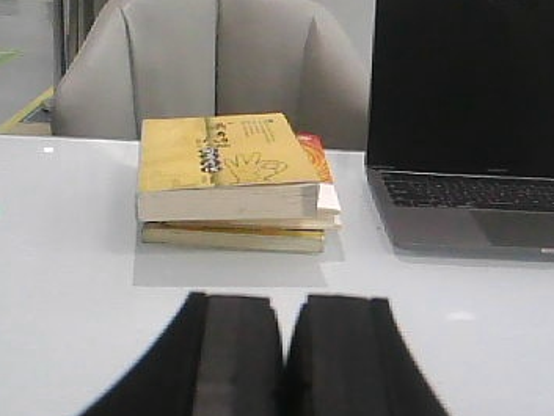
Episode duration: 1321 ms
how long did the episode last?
1321 ms
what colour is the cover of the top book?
Yellow
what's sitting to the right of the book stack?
An open laptop is next to the books.
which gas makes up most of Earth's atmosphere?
Nitrogen
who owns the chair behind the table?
Can't tell from a photo
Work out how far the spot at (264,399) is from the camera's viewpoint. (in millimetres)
91
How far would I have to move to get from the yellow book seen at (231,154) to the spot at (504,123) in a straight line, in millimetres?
330
